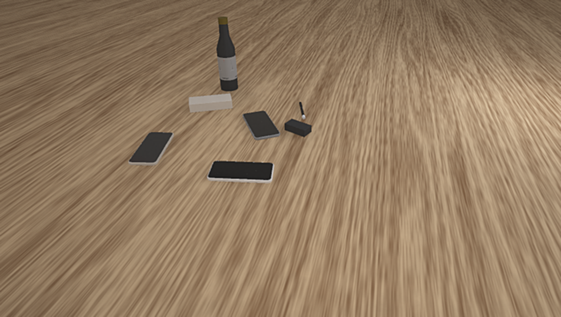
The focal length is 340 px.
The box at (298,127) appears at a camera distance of 892mm.
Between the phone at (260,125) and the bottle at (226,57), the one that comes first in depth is the phone.
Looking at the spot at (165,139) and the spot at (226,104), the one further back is the spot at (226,104).
